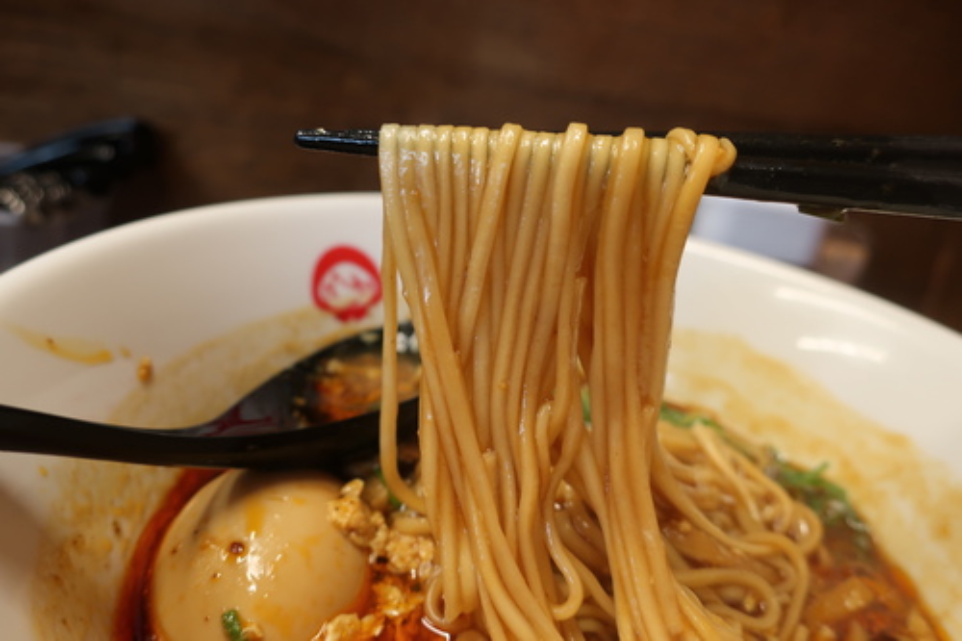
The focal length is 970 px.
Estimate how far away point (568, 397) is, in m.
0.189
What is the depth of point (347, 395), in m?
0.252
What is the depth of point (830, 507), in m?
0.250
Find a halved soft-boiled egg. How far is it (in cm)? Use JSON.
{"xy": [256, 559], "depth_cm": 19.9}
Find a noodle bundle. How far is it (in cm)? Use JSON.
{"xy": [526, 376], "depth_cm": 19.0}
